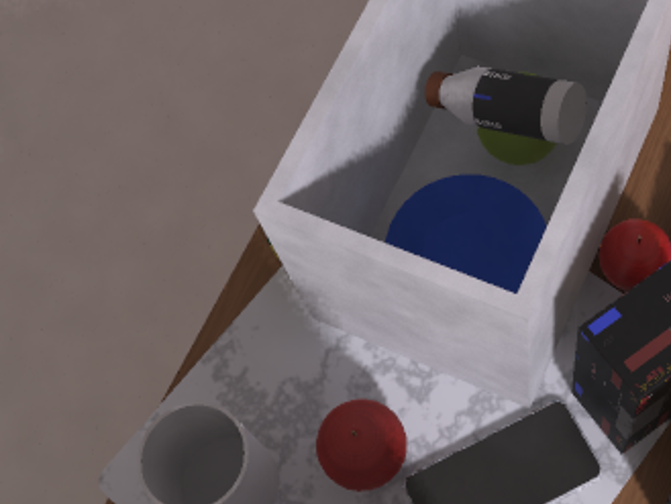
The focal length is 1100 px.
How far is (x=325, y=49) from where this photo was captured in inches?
73.62

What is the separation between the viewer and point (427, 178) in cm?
98.2

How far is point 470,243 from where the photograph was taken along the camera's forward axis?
3.104ft

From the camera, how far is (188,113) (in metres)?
1.865

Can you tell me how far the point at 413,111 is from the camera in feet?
3.123

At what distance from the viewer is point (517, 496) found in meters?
0.856

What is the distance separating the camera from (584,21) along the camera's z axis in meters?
0.885

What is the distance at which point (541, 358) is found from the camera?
0.835 meters

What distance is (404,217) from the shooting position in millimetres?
954
